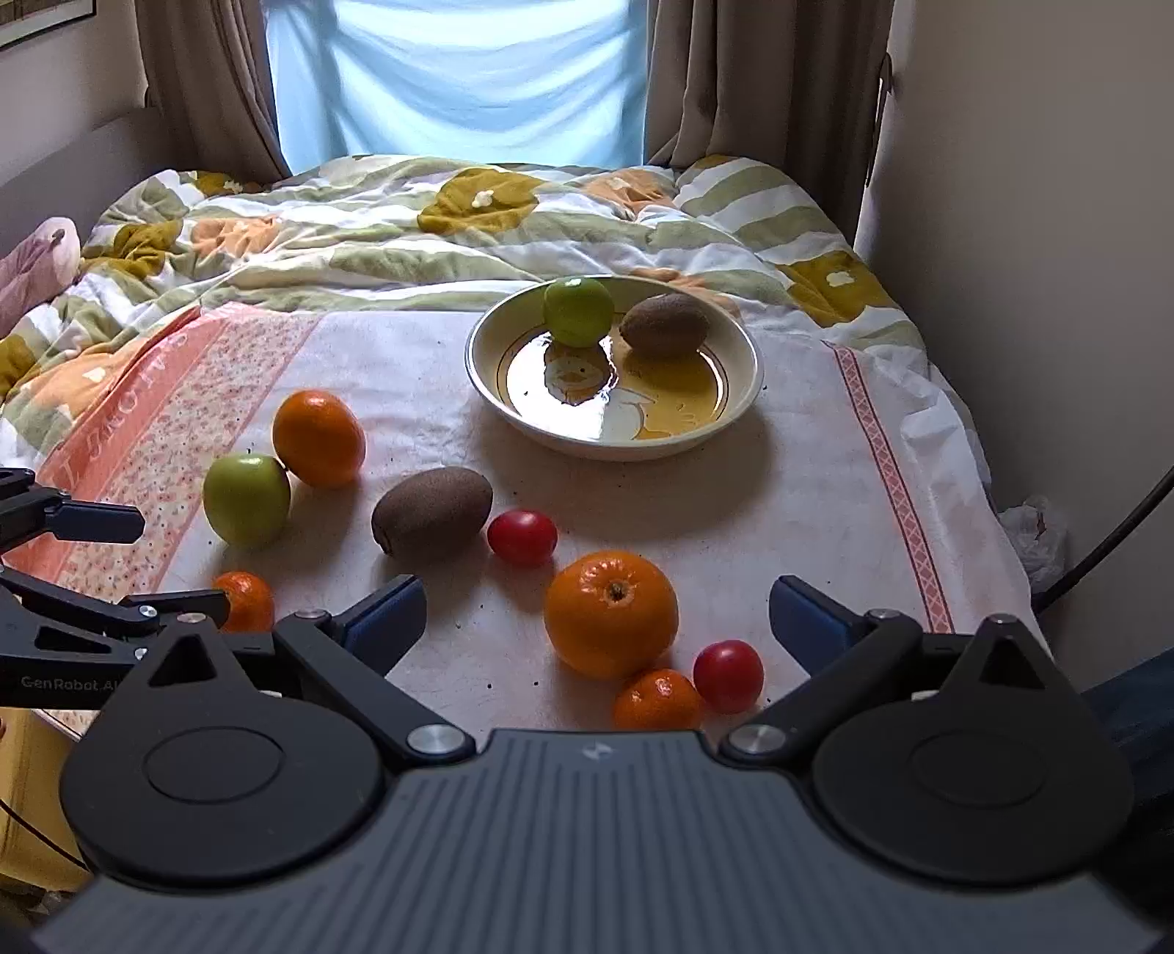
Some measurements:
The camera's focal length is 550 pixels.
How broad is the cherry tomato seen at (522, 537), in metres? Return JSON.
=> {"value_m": 0.04}
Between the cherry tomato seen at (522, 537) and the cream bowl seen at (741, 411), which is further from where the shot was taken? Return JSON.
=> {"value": "cream bowl"}
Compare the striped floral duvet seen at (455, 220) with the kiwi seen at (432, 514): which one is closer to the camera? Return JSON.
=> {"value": "kiwi"}
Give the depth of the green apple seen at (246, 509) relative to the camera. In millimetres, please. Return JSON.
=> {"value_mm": 251}
